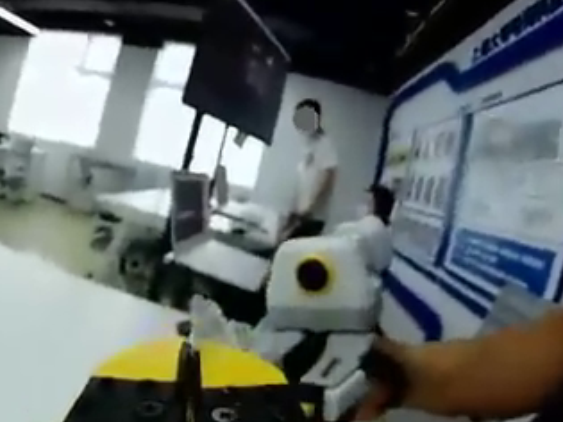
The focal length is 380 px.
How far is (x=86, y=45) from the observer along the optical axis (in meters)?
4.237

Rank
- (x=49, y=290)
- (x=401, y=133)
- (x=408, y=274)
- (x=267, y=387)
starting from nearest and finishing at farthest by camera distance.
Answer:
(x=267, y=387), (x=49, y=290), (x=408, y=274), (x=401, y=133)

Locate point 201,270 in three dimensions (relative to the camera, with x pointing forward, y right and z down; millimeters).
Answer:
(963, -204, 158)

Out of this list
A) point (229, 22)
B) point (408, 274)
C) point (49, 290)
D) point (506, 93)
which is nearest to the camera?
point (49, 290)

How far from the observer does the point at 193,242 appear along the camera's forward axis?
3.687ft

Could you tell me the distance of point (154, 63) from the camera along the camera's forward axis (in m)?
4.336

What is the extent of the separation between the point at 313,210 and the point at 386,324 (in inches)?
43.19

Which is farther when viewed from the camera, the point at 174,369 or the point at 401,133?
the point at 401,133

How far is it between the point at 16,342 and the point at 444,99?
10.016 ft

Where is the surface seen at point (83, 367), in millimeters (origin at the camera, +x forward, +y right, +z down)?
(547, -319, 282)

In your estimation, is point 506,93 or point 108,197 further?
point 108,197

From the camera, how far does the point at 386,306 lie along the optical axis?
9.363 ft

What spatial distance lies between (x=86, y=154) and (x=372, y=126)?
3.568 m

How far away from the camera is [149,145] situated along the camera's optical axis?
434.3 cm

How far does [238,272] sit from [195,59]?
1.900 feet

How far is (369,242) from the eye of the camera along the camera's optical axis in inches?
10.20

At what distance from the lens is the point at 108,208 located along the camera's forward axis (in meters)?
2.156

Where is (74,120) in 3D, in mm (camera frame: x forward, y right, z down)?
(4238, -2643, -1135)

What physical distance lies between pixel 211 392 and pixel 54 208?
465.7 cm

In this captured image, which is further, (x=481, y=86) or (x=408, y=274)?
(x=408, y=274)

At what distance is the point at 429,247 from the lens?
2481 millimetres

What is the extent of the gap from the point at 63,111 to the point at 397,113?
13.565 feet

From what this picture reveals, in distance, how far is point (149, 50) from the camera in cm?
432.6
